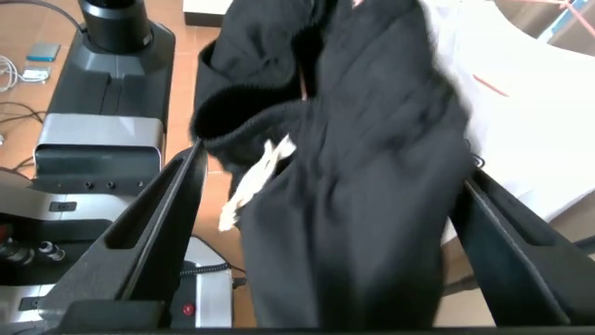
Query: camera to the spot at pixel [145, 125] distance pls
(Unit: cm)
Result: I'd say 42.5 cm.
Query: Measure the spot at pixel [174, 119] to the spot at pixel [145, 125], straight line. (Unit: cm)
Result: About 112.2 cm apart.
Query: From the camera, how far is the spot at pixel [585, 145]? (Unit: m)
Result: It's roughly 0.486 m from the lens.
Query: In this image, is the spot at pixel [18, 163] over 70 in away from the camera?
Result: Nope.
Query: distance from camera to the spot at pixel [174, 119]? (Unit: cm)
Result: Estimated at 146.8 cm.
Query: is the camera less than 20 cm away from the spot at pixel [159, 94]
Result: Nope.
